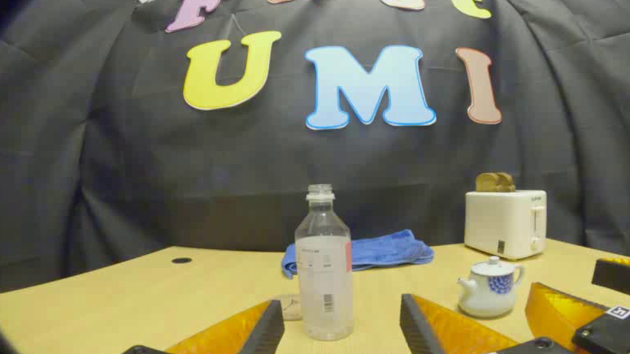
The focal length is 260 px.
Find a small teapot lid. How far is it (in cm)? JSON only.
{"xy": [490, 267], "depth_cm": 29.6}
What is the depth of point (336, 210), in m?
0.738
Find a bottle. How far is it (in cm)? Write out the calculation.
Location: (323, 235)
Endpoints: (296, 263), (351, 260)
Size in the image = √((351 − 296)² + (263 − 260)²) = 55 px
Actual size ≈ 6.1 cm
Depth = focal length × actual size / size in the image = 260 × 6.1 / 55 = 28.8 cm
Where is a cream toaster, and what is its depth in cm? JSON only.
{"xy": [505, 221], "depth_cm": 50.8}
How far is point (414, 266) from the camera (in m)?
0.571
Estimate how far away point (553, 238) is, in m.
0.747
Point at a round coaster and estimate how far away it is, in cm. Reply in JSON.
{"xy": [288, 300], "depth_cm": 40.6}
